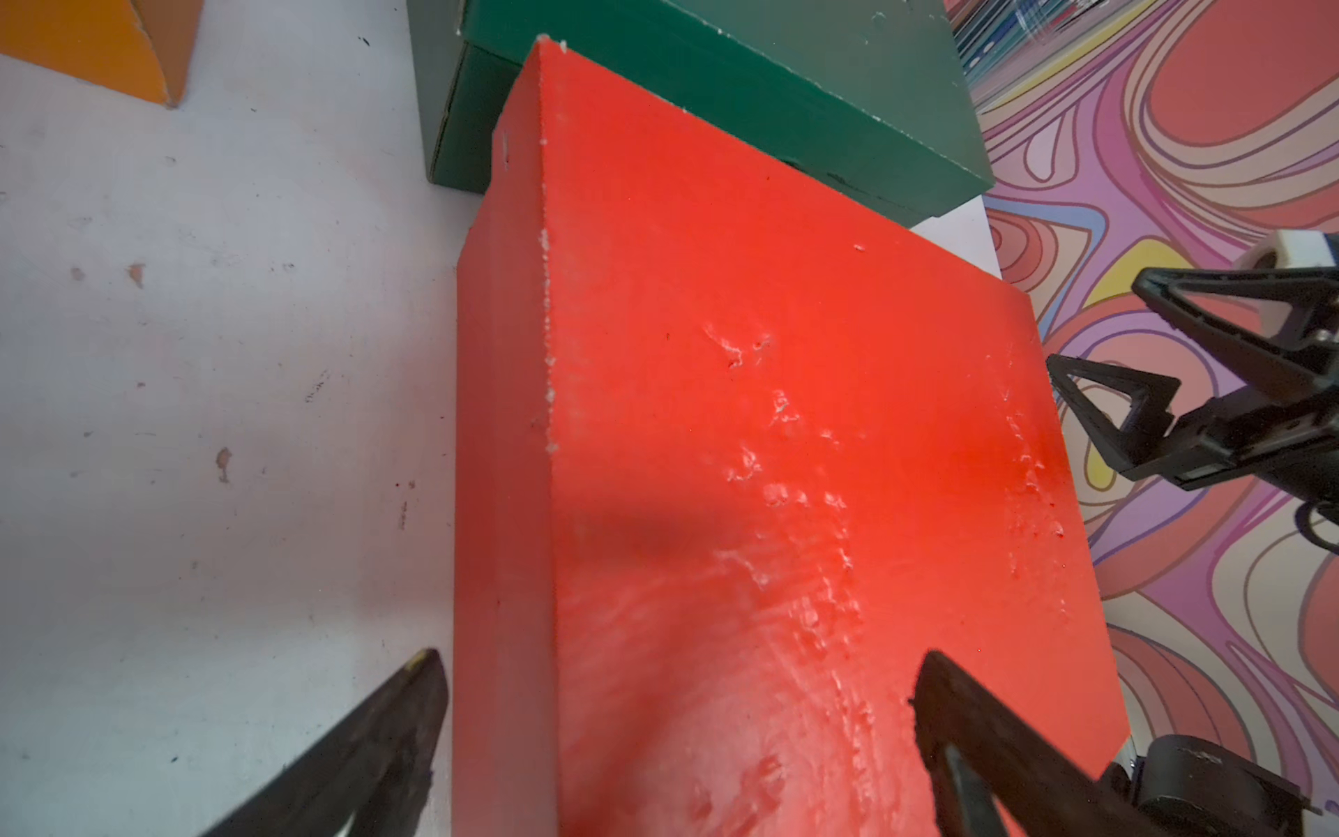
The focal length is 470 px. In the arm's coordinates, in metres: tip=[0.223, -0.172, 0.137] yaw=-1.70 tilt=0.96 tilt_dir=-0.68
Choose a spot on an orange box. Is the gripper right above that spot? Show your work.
Orange box: at (123, 44)
Going straight down, the gripper lands at: (629, 664)
Gap right in the picture: about -0.135 m
Gap up in the picture: about 0.163 m
Picture right, in the arm's axes = (cos(yaw), sin(yaw)) = (cos(-1.70), sin(-1.70)) = (-0.129, -0.992)
Picture up, in the arm's axes = (-sin(yaw), cos(yaw)) = (0.992, -0.129)
Move = gap right * picture right + gap up * picture up = -0.135 * (-0.129, -0.992) + 0.163 * (0.992, -0.129) = (0.179, 0.113) m
Goal = tip + move = (0.223, -0.172) + (0.179, 0.113) = (0.402, -0.059) m
Distance to move = sqrt(0.179^2 + 0.113^2) = 0.212 m
Lined up (within 0.02 m)? 0.212 >= 0.02, so no
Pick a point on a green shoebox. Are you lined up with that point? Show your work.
Green shoebox: at (834, 82)
Going straight down, the gripper lands at: (629, 664)
Gap right in the picture: about 0.088 m
Gap up in the picture: about 0.210 m
Picture right, in the arm's axes = (cos(yaw), sin(yaw)) = (cos(-1.70), sin(-1.70)) = (-0.129, -0.992)
Picture up, in the arm's axes = (-sin(yaw), cos(yaw)) = (0.992, -0.129)
Move = gap right * picture right + gap up * picture up = 0.088 * (-0.129, -0.992) + 0.210 * (0.992, -0.129) = (0.197, -0.114) m
Goal = tip + move = (0.223, -0.172) + (0.197, -0.114) = (0.420, -0.286) m
Distance to move = sqrt(0.197^2 + (-0.114)^2) = 0.228 m
Lined up (within 0.02 m)? 0.228 >= 0.02, so no
